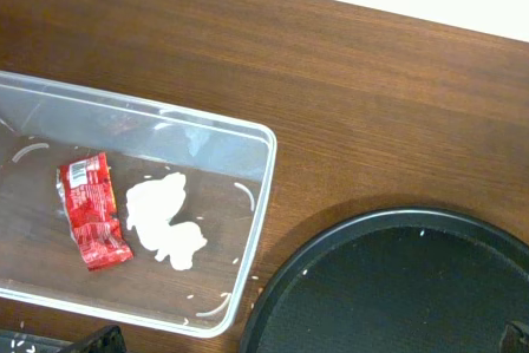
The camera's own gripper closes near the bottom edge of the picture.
Along the line the hand is pointing, how far ahead of the fingertips does the red wrapper lie? Tell me briefly.
Close to 28.7 centimetres.
Identify whether the red wrapper is left or right of the gripper in the image. Tell me briefly.
Left!
